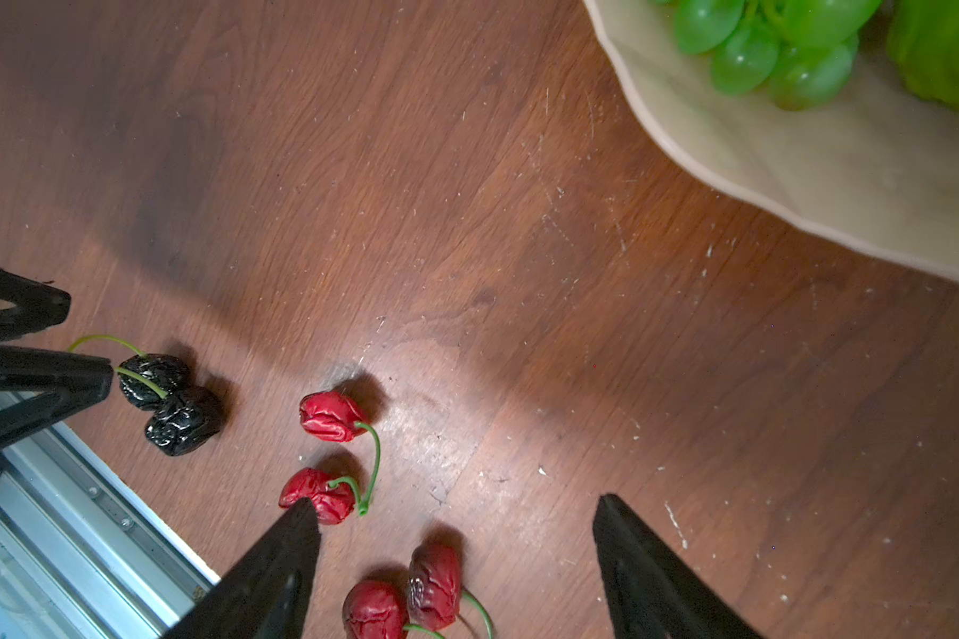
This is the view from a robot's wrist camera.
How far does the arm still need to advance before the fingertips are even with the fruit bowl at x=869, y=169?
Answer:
5.4 cm
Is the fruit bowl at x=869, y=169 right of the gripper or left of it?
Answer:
Right
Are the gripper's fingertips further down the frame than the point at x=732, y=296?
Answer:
Yes
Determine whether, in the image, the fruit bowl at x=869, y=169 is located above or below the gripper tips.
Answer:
Above
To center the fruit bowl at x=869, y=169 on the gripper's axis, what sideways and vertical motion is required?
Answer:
Right 12.9 cm; up 7.5 cm
